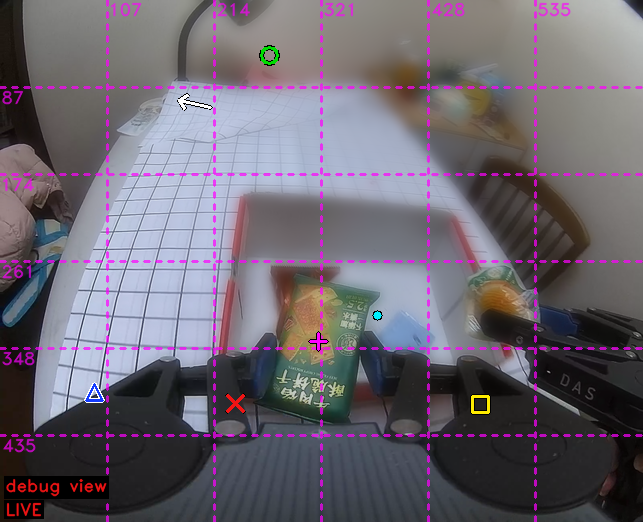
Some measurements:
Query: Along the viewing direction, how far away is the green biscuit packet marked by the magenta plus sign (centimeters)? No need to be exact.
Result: 15
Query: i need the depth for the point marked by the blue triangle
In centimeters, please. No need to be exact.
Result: 26
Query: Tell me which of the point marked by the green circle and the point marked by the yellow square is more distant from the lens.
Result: point marked by the green circle
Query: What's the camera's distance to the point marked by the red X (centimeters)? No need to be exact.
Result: 7
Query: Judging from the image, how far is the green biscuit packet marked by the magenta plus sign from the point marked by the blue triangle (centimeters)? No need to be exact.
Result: 30
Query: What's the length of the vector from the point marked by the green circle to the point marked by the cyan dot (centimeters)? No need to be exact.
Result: 91
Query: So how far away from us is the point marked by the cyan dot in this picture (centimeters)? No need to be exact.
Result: 39
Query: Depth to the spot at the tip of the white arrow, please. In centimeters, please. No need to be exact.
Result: 66
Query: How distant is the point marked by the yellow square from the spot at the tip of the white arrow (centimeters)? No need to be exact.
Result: 88
